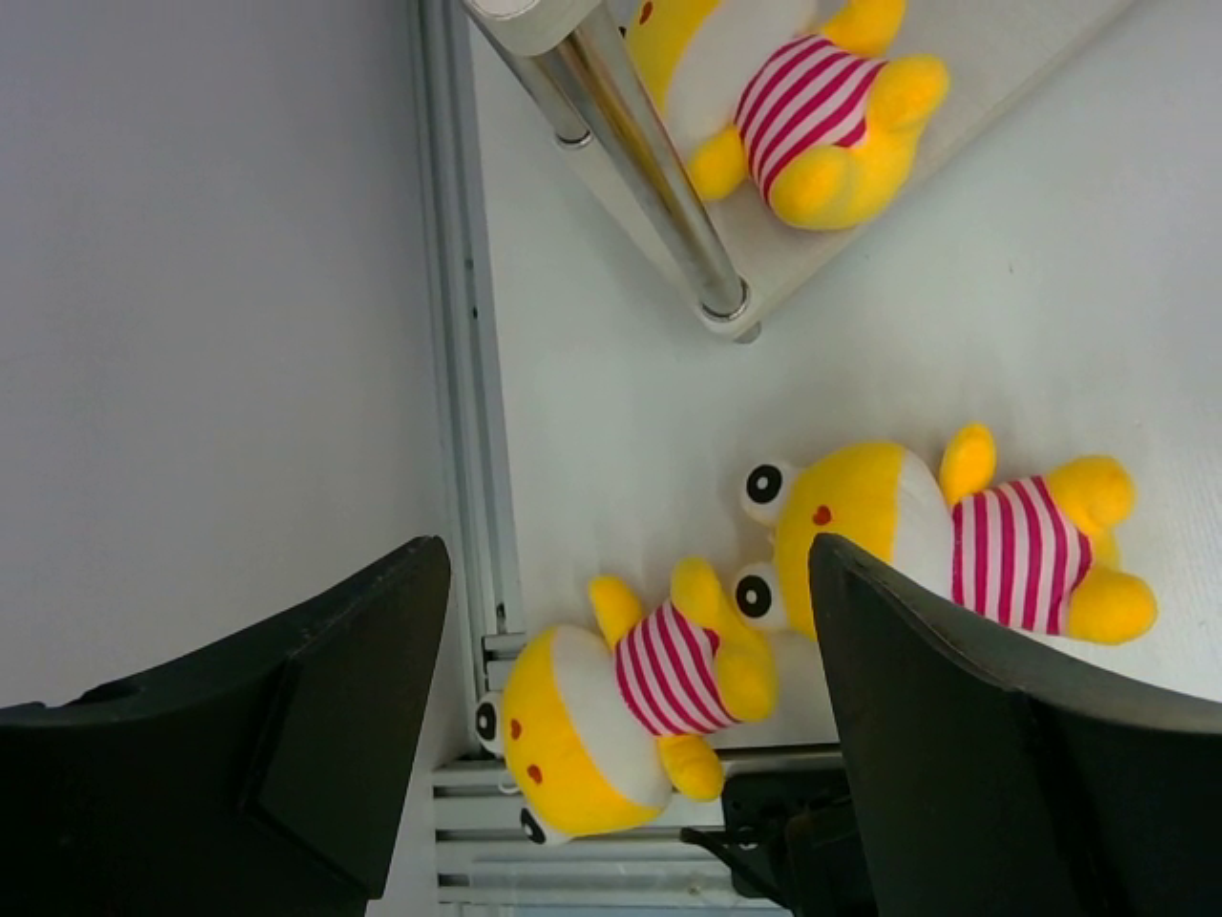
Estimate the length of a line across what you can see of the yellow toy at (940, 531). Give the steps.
Physical span ≈ 17.0 cm
Opposite edges: (773, 527), (1111, 536)
Span in pixels = √((1111 - 773)² + (536 - 527)²) = 338 px
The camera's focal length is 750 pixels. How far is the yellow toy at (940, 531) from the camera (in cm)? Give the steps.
Distance from the camera = focal length × physical span / span in pixels = 750 × 17.0 / 338 = 37.7 cm
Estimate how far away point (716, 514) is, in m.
0.497
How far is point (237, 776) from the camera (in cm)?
7.2
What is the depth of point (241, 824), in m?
0.072
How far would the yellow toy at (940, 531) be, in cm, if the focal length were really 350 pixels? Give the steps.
Distance from the camera = focal length × physical span / span in pixels = 350 × 17.0 / 338 = 17.6 cm
